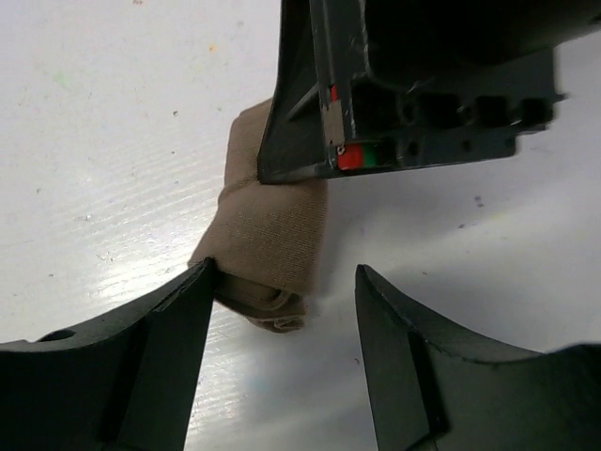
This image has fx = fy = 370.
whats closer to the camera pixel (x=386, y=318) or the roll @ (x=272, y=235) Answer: Pixel (x=386, y=318).
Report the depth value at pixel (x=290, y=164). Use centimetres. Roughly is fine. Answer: Around 14 cm.
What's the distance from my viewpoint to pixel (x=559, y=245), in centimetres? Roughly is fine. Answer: Around 19 cm.
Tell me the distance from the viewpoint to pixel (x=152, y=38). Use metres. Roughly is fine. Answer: Around 0.21 m.
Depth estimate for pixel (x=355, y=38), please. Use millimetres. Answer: Around 70 mm.
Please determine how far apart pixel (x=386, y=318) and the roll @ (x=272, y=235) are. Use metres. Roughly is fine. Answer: Around 0.06 m.
